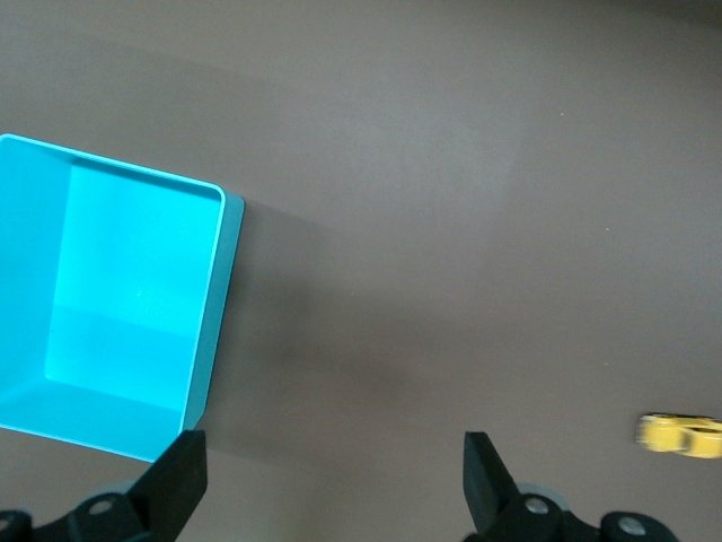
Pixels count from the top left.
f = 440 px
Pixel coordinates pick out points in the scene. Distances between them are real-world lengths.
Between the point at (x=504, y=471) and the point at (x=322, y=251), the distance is 17.8 in.
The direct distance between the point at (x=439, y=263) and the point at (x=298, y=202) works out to 7.6 in.
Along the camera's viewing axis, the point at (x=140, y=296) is 22.3 in out.
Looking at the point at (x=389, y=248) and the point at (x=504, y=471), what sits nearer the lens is the point at (x=504, y=471).
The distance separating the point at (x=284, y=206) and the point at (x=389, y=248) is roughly 5.6 in.
